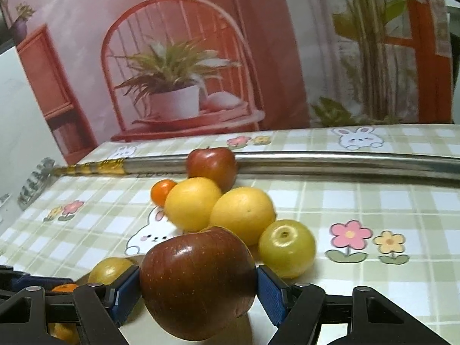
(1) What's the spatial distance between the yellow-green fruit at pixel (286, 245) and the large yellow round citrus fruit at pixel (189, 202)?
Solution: 4.4 inches
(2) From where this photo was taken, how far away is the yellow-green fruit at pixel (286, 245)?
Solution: 8.1 inches
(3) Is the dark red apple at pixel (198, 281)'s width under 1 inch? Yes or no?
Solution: no
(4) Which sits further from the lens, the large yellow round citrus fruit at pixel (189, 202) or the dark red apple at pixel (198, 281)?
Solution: the large yellow round citrus fruit
